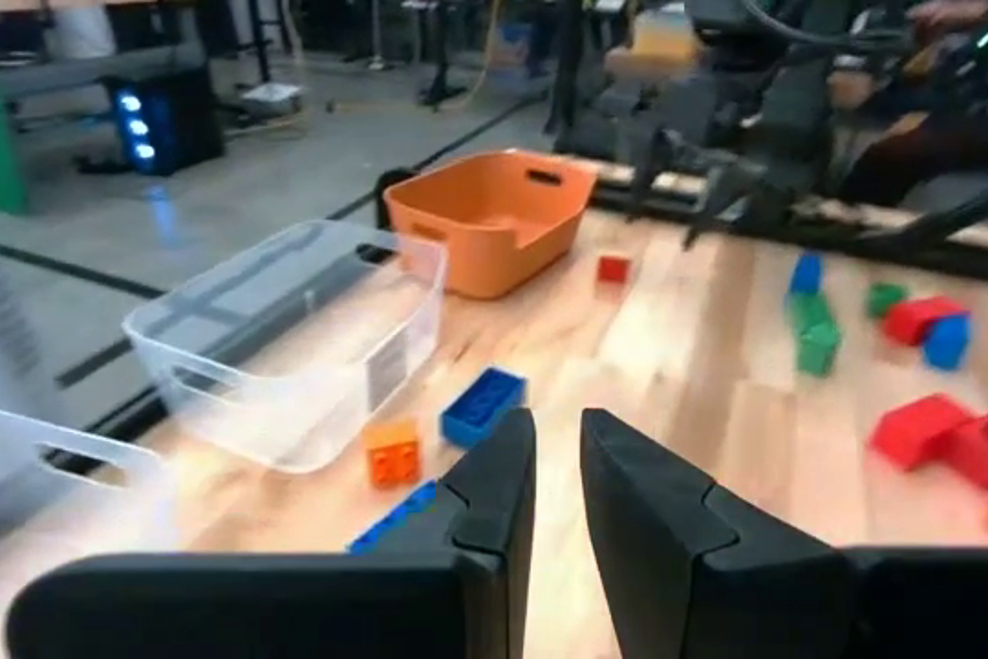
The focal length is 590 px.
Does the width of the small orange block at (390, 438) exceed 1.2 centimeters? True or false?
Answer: true
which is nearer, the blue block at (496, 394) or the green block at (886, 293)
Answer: blue block
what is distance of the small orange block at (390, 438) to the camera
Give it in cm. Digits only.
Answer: 35.7
